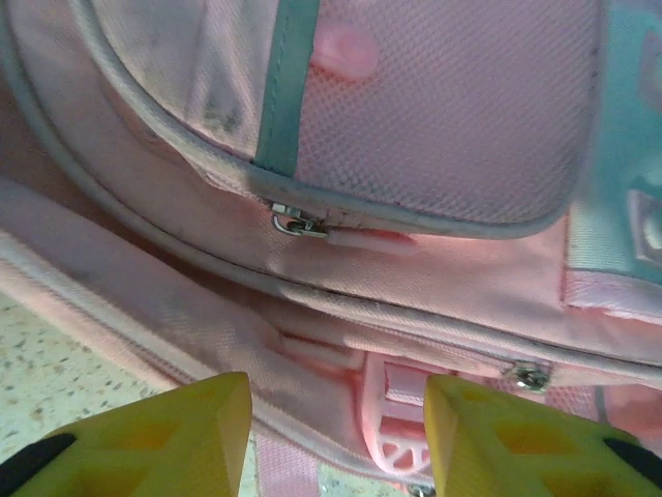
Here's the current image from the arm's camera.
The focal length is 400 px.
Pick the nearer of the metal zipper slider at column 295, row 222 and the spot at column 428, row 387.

The spot at column 428, row 387.

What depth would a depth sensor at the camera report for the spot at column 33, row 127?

I'd say 4.0 in.

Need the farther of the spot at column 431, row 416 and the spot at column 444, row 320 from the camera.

The spot at column 444, row 320, I'd say.

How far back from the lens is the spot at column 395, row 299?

The depth is 4.6 in.

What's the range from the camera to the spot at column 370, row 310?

Roughly 4.6 in.

